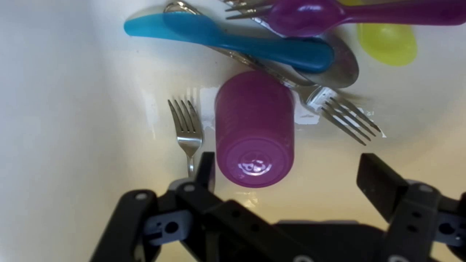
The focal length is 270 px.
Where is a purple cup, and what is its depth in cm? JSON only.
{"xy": [255, 101], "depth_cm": 20.4}
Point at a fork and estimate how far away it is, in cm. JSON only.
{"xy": [188, 127], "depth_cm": 26.8}
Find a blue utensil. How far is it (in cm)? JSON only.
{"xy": [180, 26], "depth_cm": 21.0}
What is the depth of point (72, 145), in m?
0.20
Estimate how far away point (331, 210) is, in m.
0.33
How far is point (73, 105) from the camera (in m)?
0.20
